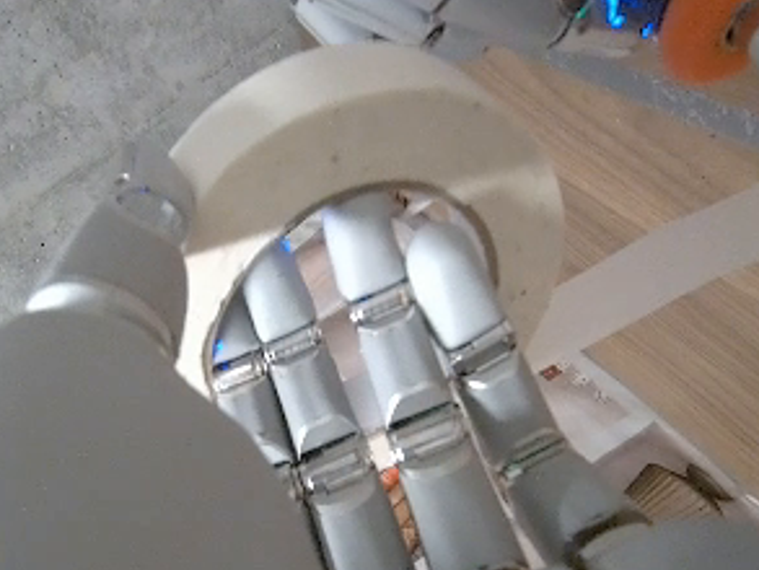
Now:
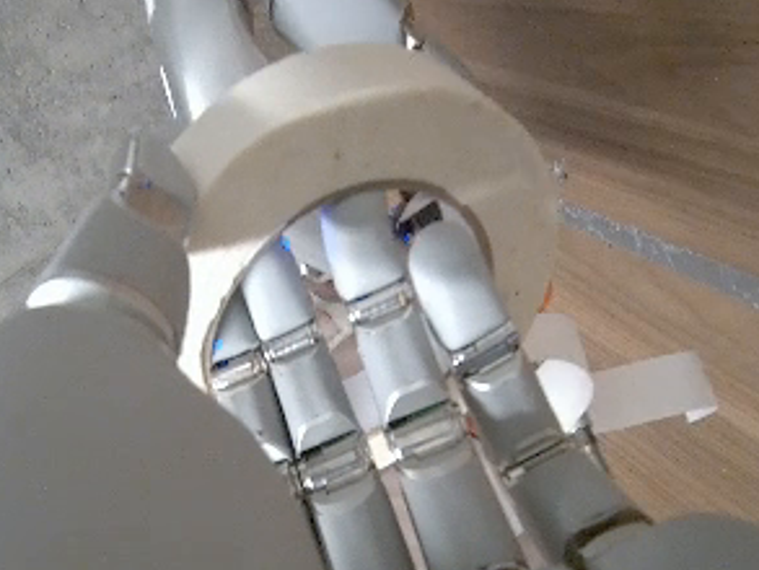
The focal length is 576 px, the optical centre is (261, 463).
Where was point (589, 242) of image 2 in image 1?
[686, 131]
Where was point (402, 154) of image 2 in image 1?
moved
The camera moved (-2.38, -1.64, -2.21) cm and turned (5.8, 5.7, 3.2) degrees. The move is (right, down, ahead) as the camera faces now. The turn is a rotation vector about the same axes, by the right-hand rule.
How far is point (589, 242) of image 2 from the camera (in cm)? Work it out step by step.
In image 1: (686, 131)
Lens distortion: small, but non-square pixels can throw off triangulation
Estimated depth ~ 42.6 cm
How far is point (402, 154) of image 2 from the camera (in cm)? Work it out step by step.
In image 1: it moved, so can't triangulate
Estimated depth ~ 11.6 cm
